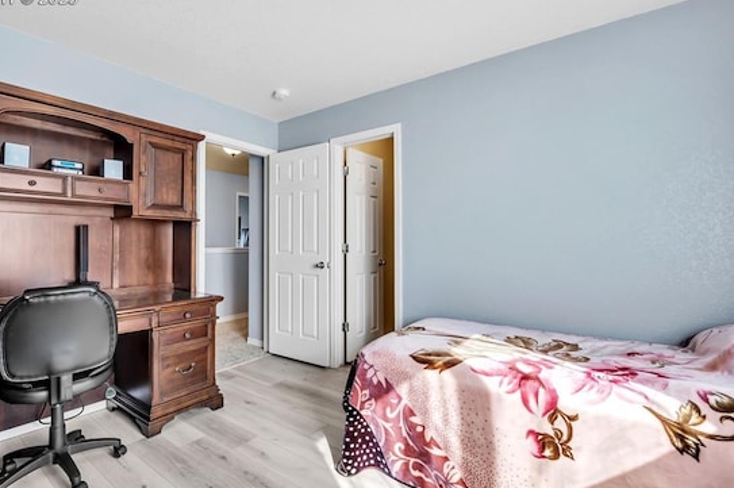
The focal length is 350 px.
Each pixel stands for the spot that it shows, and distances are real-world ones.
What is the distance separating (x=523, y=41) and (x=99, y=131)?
3.06 meters

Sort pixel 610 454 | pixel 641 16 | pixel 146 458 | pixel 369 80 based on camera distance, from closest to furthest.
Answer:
pixel 610 454, pixel 146 458, pixel 641 16, pixel 369 80

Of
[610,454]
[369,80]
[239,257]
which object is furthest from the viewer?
[239,257]

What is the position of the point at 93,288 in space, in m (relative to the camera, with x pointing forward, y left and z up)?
(1.70, 1.39, -0.23)

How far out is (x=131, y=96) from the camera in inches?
105

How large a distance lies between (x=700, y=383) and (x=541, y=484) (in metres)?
0.72

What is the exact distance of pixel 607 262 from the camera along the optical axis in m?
2.31

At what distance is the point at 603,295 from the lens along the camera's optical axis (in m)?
2.32

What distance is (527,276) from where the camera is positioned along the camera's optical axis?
2555 millimetres

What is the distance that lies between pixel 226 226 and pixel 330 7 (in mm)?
4692

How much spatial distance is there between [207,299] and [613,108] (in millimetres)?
2941

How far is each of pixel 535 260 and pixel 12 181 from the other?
3.28 metres

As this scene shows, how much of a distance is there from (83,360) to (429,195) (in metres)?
2.52

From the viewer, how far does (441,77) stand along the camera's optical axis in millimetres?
2915

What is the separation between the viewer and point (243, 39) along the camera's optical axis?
2.33 m

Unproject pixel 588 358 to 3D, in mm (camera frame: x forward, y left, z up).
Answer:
(1837, -1096, -573)

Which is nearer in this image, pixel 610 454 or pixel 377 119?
pixel 610 454

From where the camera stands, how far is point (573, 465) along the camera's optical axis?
4.68 feet

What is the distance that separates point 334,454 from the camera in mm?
1980

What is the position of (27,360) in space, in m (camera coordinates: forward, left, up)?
(1.53, 1.57, -0.54)

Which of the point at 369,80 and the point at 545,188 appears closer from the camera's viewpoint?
the point at 545,188

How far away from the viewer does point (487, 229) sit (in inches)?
107

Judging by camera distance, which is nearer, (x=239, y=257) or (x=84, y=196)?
(x=84, y=196)
